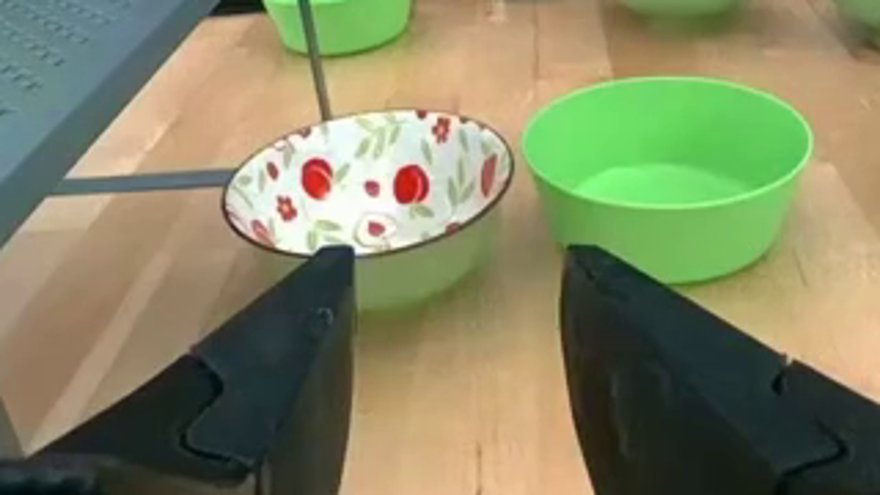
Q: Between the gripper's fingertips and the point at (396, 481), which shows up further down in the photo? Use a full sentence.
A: The point at (396, 481) is further down in the photo.
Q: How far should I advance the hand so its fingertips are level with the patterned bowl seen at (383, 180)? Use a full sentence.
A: Only counting the approach direction, the patterned bowl seen at (383, 180) is forward of the fingertip plane by 0.297m.
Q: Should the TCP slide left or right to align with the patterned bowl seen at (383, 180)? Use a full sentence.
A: To line up with the patterned bowl seen at (383, 180), the gripper must shift left.
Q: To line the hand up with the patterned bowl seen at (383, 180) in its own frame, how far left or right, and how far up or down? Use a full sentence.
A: In gripper coordinates, pointing the fingers straight at the patterned bowl seen at (383, 180) calls for a shift of 0.010m to the left and 0.112m down.
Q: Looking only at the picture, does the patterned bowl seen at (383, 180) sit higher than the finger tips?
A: Yes.
